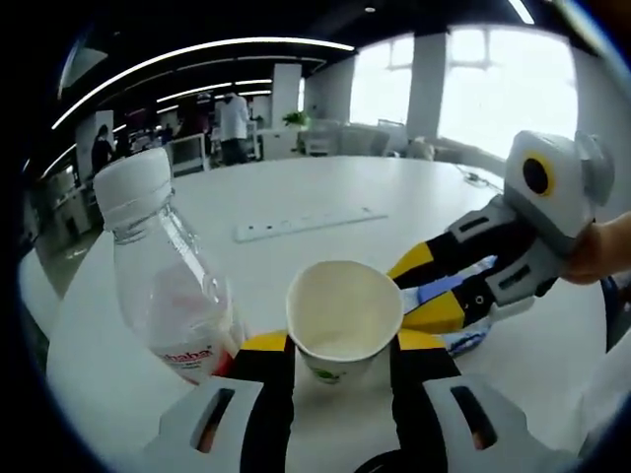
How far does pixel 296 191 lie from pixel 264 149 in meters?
2.554

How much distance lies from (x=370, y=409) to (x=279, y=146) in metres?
3.068

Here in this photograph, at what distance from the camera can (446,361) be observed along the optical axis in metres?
0.068

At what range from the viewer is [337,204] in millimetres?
447

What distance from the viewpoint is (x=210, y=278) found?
0.243ft

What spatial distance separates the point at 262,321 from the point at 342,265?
11.7 cm

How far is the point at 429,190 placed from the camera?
0.601 meters

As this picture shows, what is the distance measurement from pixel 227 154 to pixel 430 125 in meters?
2.670

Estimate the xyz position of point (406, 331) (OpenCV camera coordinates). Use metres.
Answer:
(0.038, 0.047, 0.101)

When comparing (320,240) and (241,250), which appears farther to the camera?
(320,240)

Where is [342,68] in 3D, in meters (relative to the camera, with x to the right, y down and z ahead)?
(0.144, -3.895, 3.442)

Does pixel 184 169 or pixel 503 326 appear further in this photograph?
pixel 184 169

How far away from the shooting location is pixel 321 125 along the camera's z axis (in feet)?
8.665

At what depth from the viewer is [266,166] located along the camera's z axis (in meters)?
0.728

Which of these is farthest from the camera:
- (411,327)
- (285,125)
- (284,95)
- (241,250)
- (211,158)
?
(284,95)

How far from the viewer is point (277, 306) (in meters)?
0.214

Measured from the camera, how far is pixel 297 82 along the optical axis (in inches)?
160.14

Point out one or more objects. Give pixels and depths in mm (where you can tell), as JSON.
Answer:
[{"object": "white bench", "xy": [325, 196], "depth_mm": 481}, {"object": "clear bottle", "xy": [168, 281]}]
